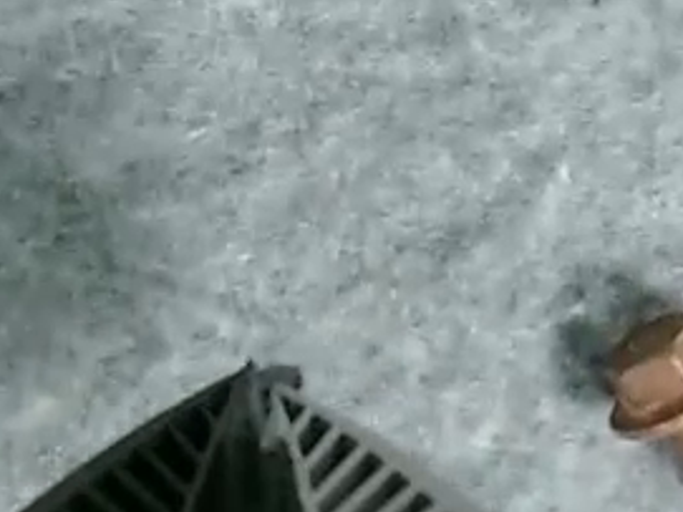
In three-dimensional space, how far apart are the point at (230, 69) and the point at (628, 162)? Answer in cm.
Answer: 6.0 cm.
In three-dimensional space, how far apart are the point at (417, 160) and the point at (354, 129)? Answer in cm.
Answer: 1.0 cm.
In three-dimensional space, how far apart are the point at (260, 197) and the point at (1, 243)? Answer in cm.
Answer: 3.9 cm.
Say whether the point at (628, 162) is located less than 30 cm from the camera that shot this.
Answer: Yes.
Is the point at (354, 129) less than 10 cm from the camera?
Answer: No.
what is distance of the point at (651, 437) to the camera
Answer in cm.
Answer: 15.7 cm.
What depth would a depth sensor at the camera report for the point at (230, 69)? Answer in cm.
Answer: 16.6 cm.
